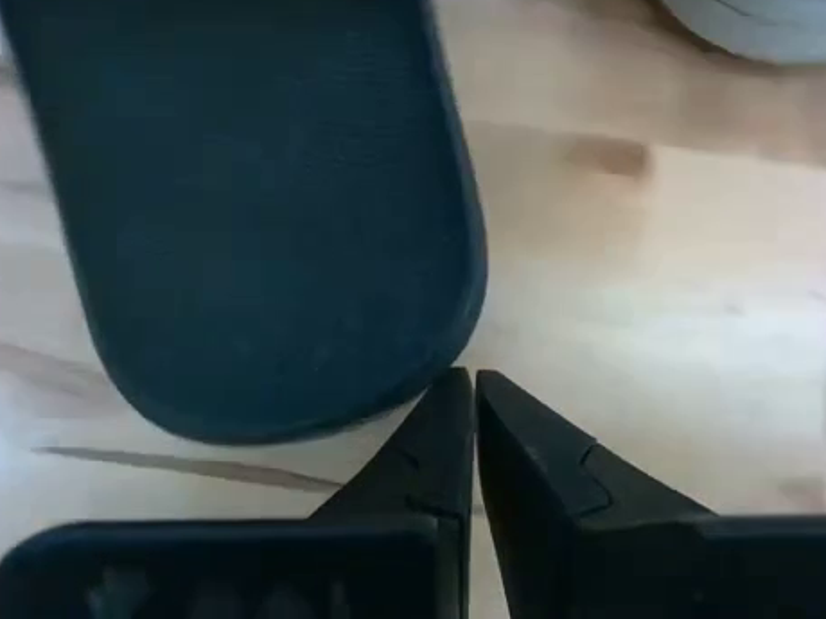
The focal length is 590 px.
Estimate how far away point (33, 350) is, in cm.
13.0
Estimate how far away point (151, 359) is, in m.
0.120
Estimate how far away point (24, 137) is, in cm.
13.4
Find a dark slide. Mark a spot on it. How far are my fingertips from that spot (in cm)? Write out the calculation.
Where the fingertips would meet: at (486, 393), depth ≈ 10.9 cm
Dark slide: at (243, 106), depth ≈ 12.5 cm
Ahead = object depth - fingertip depth = 12.5 - 10.9 = 1.6 cm
Right of the fingertips ≈ -5.0 cm
Down from the fingertips ≈ -5.8 cm
Straight-line distance = √(ahead² + right² + down²) = √(1.6² + (-5.0)² + (-5.8)²) = 7.8 cm
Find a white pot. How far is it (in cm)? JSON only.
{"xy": [778, 17], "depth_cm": 12.0}
